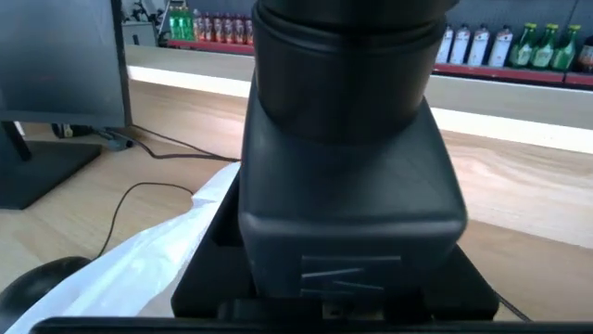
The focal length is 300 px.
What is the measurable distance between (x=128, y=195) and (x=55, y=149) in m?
0.211

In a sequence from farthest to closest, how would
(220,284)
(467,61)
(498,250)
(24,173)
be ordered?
(467,61) → (24,173) → (498,250) → (220,284)

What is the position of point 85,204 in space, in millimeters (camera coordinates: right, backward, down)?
(-294, -419, 52)

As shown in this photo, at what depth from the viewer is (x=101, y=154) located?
1.774 ft

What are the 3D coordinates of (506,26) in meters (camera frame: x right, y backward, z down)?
(1.062, -1.521, -0.713)

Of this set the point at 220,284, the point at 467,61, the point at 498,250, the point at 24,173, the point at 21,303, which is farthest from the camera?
the point at 467,61

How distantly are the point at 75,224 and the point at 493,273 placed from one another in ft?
1.634

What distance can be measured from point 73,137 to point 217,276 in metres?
0.655

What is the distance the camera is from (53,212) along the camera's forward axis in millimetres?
403

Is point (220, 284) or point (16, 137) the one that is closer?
point (220, 284)

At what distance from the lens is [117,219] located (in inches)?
15.49

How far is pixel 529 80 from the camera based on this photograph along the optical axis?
4.466 ft

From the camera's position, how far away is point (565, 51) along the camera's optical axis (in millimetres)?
1305

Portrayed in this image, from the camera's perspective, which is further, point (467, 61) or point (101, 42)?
point (467, 61)

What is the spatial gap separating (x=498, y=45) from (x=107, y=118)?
1.670 meters

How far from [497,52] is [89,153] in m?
1.703

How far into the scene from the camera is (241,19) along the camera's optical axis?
5.775 feet

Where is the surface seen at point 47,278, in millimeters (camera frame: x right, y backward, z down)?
(-229, -276, 102)

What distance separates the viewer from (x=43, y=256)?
0.334m

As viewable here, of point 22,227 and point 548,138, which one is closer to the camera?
point 548,138

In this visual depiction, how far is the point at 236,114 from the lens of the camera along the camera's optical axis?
16.88 inches

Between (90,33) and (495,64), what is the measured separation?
1684mm

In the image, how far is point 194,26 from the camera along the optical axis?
6.018 ft
